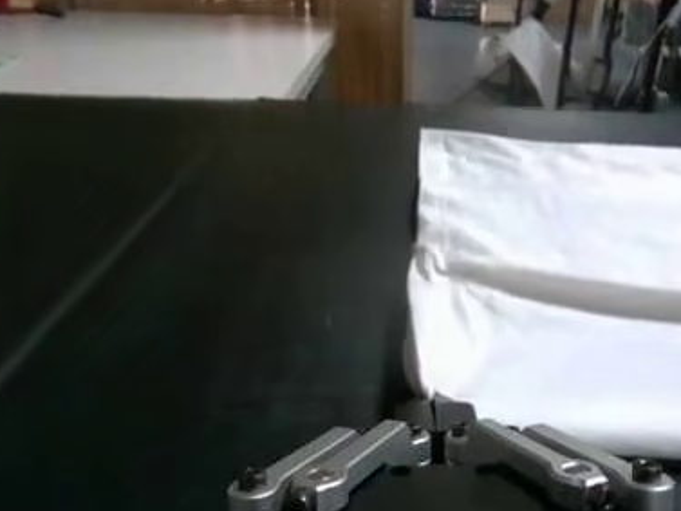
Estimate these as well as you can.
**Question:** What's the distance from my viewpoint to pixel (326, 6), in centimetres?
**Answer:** 113.5cm.

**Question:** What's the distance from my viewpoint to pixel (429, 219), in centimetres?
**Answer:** 36.6cm.

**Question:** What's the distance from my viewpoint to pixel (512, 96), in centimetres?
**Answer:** 341.6cm.

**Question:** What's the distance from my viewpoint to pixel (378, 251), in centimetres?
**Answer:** 34.6cm.

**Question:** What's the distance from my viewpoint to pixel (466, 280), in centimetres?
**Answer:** 30.8cm.

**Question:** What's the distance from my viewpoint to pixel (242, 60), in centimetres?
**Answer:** 81.1cm.

